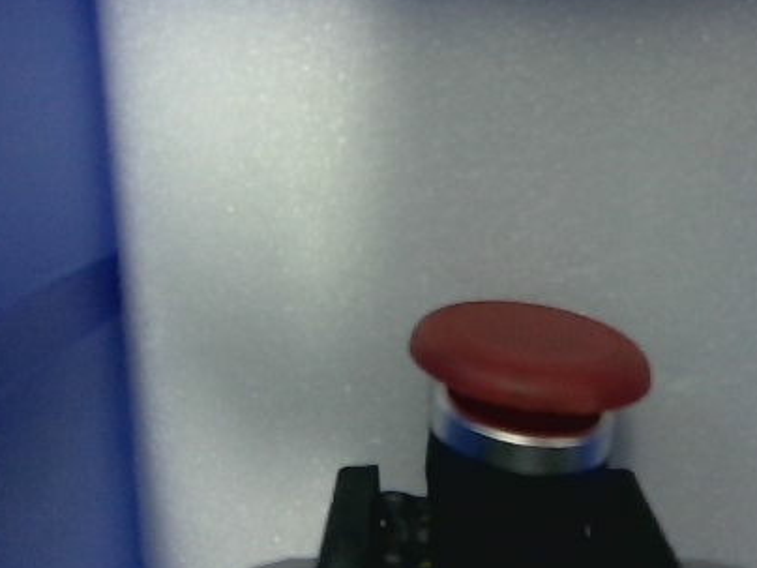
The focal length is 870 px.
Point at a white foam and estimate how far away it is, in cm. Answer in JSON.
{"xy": [756, 164], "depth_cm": 16.0}
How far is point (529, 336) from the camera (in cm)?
15.0
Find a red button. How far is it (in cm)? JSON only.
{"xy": [519, 357], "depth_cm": 14.3}
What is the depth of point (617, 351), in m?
0.15
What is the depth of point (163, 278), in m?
0.16
